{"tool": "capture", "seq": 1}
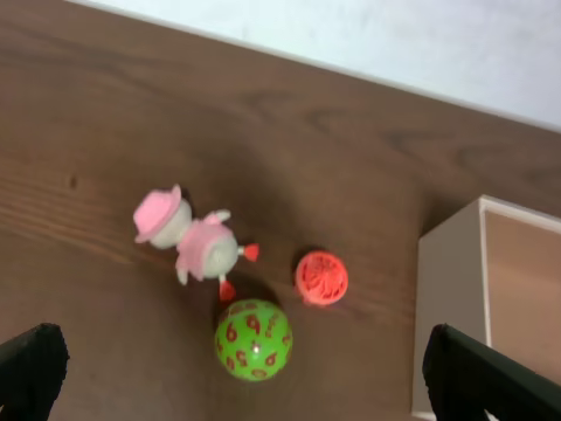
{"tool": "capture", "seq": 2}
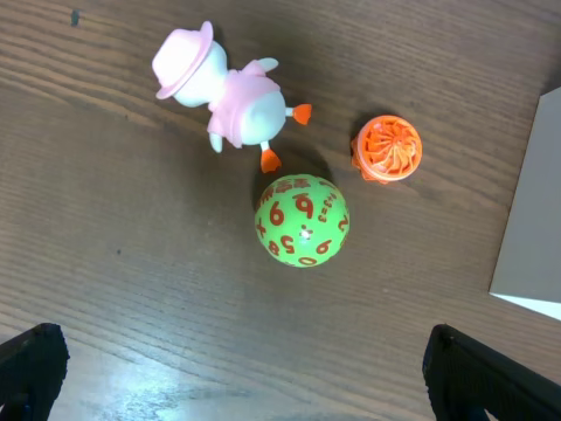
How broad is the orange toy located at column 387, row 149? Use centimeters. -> 5.4 cm, roughly.
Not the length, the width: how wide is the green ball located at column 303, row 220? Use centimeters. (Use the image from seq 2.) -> I'd put it at 6.2 cm.
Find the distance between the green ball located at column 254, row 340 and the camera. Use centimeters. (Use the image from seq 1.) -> Somewhere near 29.7 cm.
